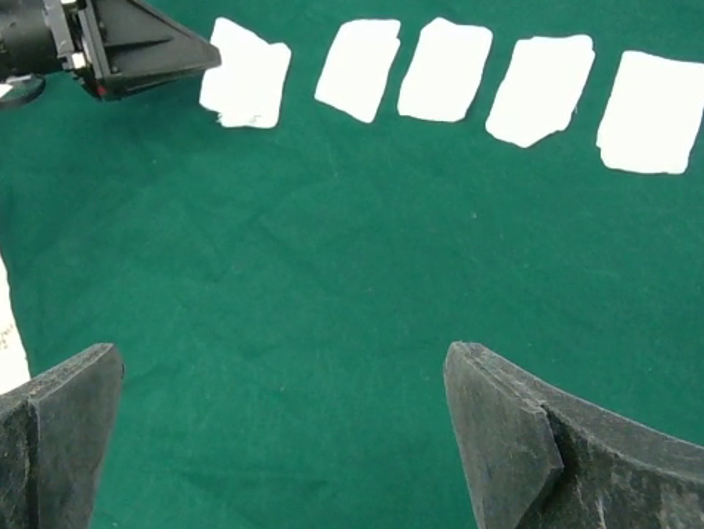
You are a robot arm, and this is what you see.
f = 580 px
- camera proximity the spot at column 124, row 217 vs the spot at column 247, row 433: the spot at column 247, row 433
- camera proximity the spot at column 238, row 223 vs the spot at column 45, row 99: the spot at column 238, row 223
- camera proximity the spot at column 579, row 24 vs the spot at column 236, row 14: the spot at column 579, row 24
